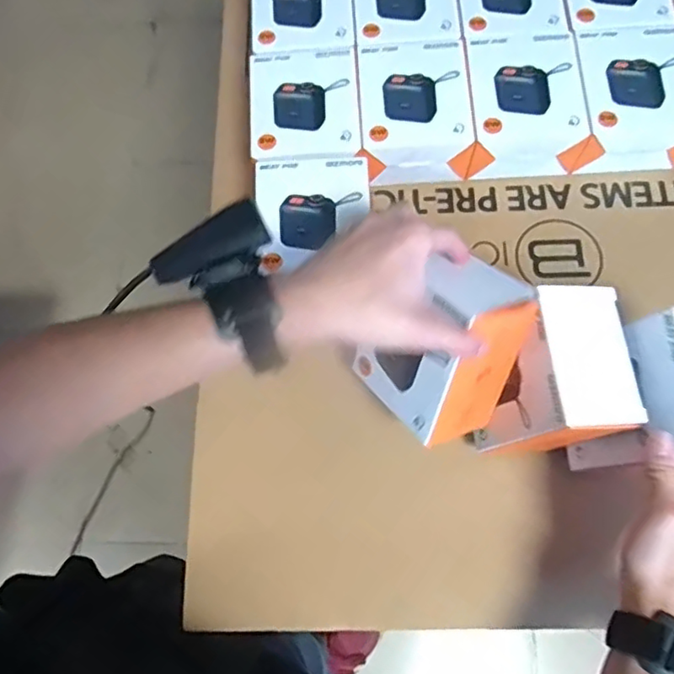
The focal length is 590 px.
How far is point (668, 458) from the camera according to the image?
373 mm

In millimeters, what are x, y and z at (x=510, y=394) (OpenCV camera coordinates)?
(126, 42, 428)

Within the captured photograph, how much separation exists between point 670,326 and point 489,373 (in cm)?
12.0

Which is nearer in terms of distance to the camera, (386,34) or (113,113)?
(386,34)

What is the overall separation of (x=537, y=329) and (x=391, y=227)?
0.127 metres

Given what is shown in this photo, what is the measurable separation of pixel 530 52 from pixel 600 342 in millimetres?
290

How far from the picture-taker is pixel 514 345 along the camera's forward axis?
40.7 centimetres

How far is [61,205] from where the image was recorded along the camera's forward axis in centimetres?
184.8

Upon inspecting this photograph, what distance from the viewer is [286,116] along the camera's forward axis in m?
0.525

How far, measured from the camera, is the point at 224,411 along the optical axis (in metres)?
0.491

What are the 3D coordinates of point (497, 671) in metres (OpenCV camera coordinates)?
(0.297, 0.619, 1.095)

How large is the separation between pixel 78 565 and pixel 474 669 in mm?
850

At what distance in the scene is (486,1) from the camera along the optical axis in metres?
0.552

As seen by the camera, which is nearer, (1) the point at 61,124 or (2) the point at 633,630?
(2) the point at 633,630

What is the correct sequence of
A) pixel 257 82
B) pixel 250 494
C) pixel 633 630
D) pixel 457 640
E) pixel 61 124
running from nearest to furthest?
1. pixel 633 630
2. pixel 250 494
3. pixel 257 82
4. pixel 457 640
5. pixel 61 124

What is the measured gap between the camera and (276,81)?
21.13 inches

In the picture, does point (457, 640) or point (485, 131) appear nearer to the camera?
point (485, 131)

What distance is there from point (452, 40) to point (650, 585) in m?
0.466

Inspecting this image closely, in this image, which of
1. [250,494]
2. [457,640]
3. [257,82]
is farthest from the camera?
[457,640]

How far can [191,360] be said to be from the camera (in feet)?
1.047

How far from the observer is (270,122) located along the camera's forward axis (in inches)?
20.60

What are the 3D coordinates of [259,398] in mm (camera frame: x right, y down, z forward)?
(-64, 50, 488)

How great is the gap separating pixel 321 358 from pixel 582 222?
276mm
